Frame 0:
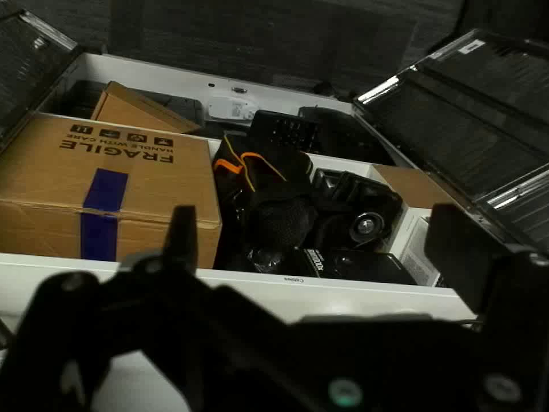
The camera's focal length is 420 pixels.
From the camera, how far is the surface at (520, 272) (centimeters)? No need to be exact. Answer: Around 12 cm.
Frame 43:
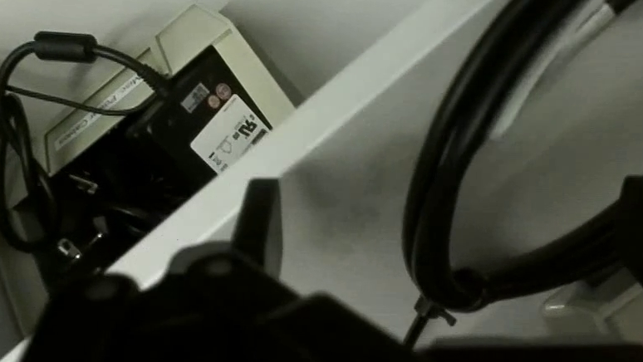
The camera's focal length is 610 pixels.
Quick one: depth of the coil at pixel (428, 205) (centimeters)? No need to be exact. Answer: Around 16 cm.
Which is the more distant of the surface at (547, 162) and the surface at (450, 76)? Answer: The surface at (547, 162).
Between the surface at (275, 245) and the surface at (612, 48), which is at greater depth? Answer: The surface at (612, 48).
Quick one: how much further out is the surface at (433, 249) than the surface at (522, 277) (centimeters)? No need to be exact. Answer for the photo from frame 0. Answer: Around 5 cm.
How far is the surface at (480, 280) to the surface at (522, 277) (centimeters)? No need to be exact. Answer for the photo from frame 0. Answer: Around 2 cm.
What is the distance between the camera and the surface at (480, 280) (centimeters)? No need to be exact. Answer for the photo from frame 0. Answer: Around 13 cm.
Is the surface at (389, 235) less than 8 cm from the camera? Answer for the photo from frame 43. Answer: No.
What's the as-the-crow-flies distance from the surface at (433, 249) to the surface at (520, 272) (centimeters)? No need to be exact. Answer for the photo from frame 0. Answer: Around 5 cm.
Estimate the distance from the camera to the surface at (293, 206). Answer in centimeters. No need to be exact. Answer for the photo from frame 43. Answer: Around 18 cm.
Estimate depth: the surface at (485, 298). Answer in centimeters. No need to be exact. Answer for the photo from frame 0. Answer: Around 13 cm.
